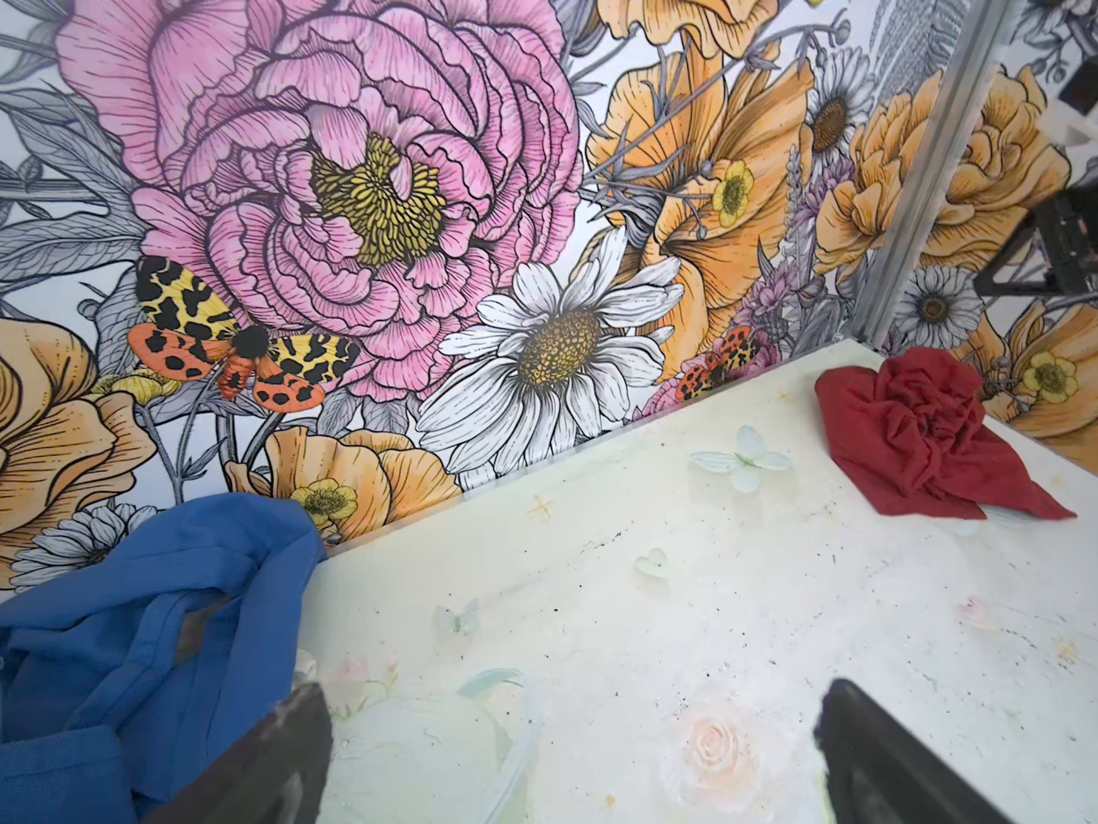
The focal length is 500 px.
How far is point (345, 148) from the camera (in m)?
0.366
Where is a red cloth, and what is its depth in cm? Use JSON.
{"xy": [914, 446], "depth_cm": 54.2}
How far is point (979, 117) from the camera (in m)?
0.641
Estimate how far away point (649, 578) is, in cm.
49.2
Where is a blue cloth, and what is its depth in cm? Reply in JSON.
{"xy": [93, 690], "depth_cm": 32.5}
